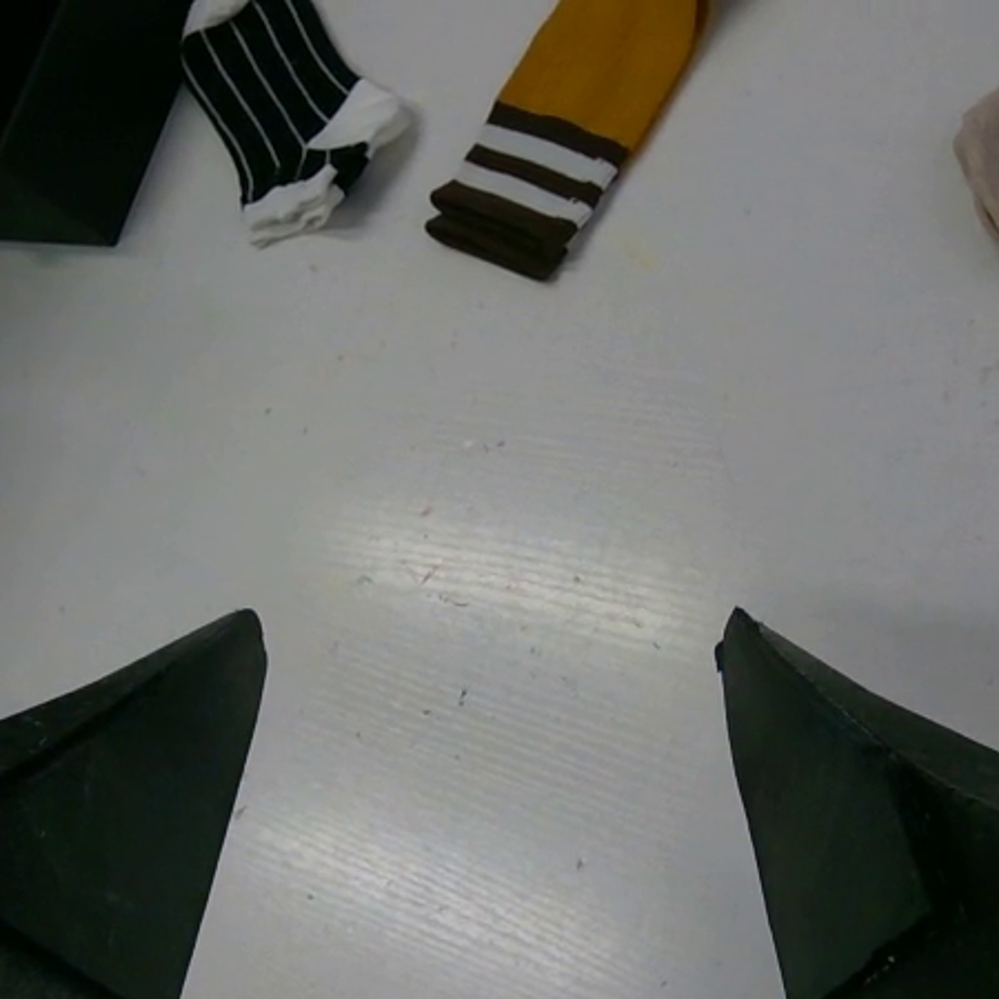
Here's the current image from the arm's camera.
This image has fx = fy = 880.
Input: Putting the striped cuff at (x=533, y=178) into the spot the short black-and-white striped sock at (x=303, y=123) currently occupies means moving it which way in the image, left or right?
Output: left
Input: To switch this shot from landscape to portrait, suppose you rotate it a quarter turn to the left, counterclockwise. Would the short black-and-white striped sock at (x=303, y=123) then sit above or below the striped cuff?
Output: below
